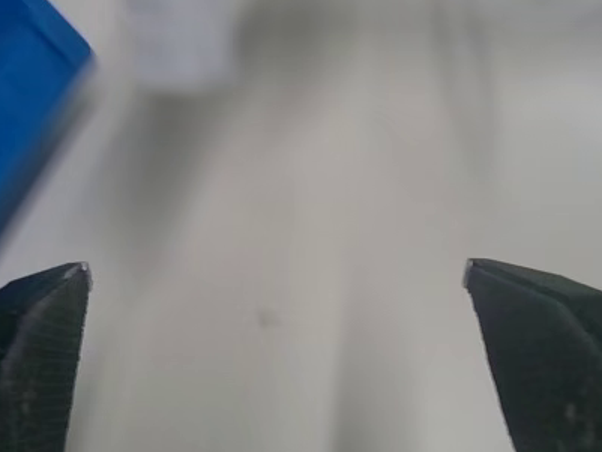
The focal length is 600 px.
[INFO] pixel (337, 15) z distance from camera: 317 millimeters.
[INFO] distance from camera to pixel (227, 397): 155 millimeters.
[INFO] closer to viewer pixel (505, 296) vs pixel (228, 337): Pixel (505, 296).
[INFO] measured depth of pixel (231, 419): 151 millimeters.
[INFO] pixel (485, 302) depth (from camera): 99 millimeters.
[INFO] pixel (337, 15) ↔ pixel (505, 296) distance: 255 millimeters.
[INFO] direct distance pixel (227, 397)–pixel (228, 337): 19 millimeters.
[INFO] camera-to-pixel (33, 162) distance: 211 millimeters.
